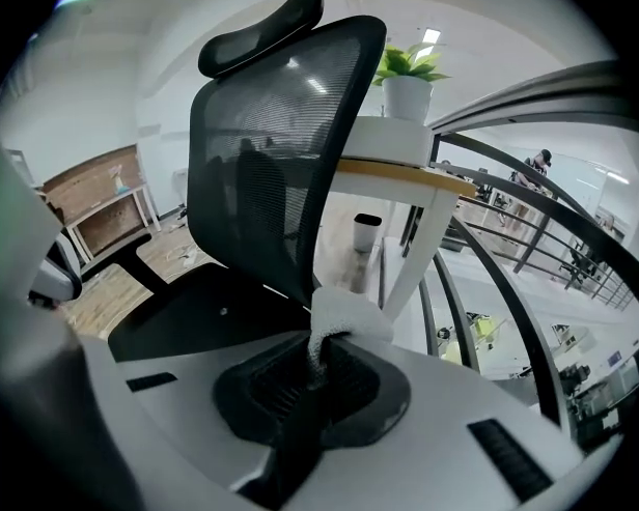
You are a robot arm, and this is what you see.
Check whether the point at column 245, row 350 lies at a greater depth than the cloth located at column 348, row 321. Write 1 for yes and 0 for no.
0

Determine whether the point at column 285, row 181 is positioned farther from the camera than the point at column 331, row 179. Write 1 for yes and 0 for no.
1

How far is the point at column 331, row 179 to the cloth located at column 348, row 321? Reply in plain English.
The distance separating the point at column 331, row 179 and the cloth located at column 348, row 321 is roughly 0.162 metres.

